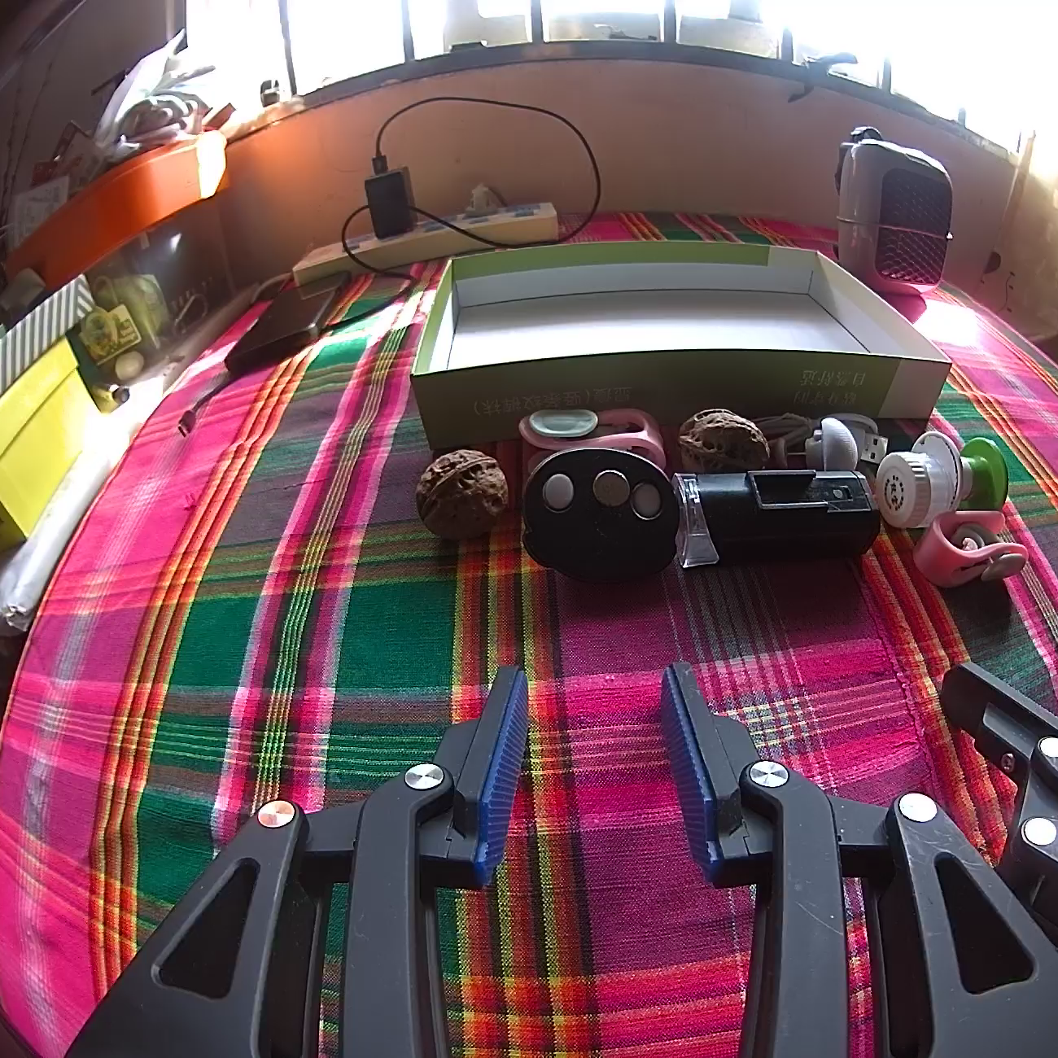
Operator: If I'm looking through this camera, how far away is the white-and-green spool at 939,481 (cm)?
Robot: Roughly 14.0 cm from the viewpoint.
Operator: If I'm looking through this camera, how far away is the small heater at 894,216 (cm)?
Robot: Roughly 26.3 cm from the viewpoint.
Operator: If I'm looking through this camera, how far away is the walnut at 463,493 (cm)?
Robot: Roughly 14.7 cm from the viewpoint.
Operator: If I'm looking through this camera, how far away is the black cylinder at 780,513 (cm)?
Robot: Roughly 13.8 cm from the viewpoint.
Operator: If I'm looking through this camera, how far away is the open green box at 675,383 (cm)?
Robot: Roughly 17.8 cm from the viewpoint.
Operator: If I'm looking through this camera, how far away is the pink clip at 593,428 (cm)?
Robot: Roughly 16.2 cm from the viewpoint.
